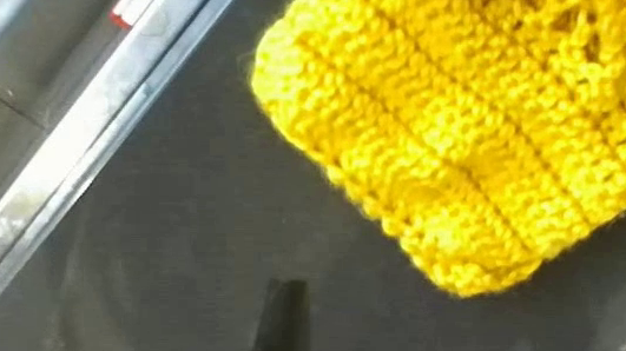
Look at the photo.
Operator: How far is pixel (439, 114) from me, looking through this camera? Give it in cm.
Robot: approximately 30 centimeters
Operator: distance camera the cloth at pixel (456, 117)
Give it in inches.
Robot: approximately 12 inches
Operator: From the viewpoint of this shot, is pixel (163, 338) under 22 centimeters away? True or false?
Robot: false
